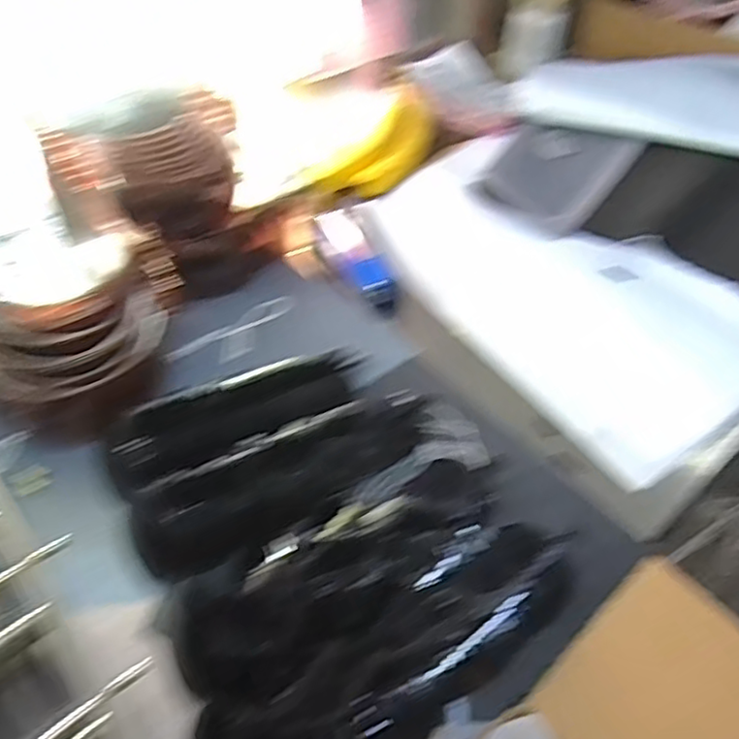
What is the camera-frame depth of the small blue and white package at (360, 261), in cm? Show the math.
Opposite edges: (319, 213), (391, 312)
Real span across the line of sight ≈ 12.7 cm
Apparent span = √((391 − 319)² + (312 − 213)²) = 122 px
Focal length ≈ 670 px
Distance = focal length × real span / apparent span = 670 × 12.7 / 122 = 69.7 cm
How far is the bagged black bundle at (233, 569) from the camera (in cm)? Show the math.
Opposite edges: (178, 663), (470, 436)
Real span across the line of sight ≈ 25.6 cm
Apparent span = √((470 − 178)² + (663 − 436)²) = 370 px
Distance = focal length × real span / apparent span = 670 × 25.6 / 370 = 46.4 cm
